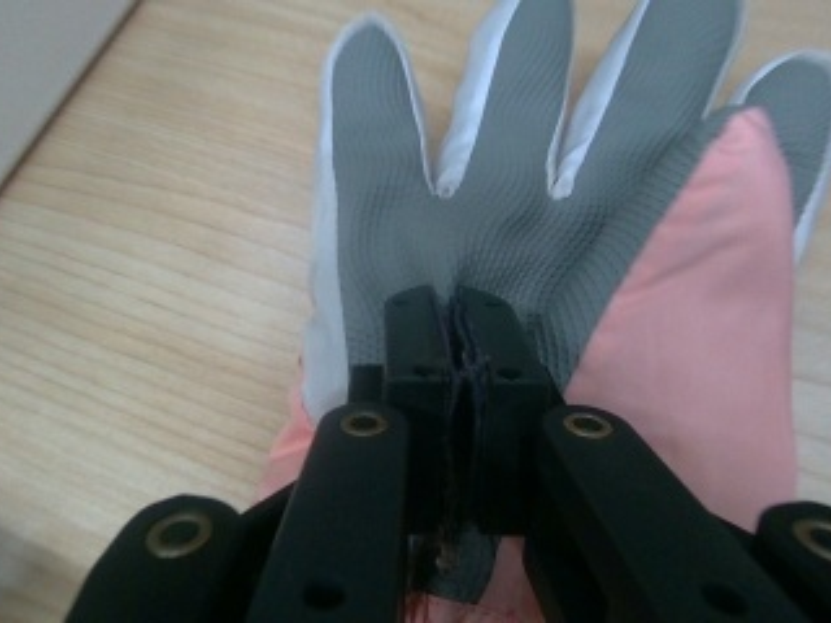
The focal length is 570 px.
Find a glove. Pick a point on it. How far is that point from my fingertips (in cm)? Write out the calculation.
Where the fingertips would meet: at (430, 354), depth: about 11.2 cm
Glove: at (621, 214), depth: about 13.3 cm
Forward = object depth - fingertip depth = 13.3 - 11.2 = 2.1 cm
Right of the fingertips: about 4.7 cm
Down from the fingertips: about -3.2 cm
Straight-line distance = sqrt(forward^2 + right^2 + down^2) = sqrt(2.1^2 + 4.7^2 + (-3.2)^2) = 6.1 cm
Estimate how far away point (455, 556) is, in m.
0.088
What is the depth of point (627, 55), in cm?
15.3
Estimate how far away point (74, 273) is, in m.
0.175
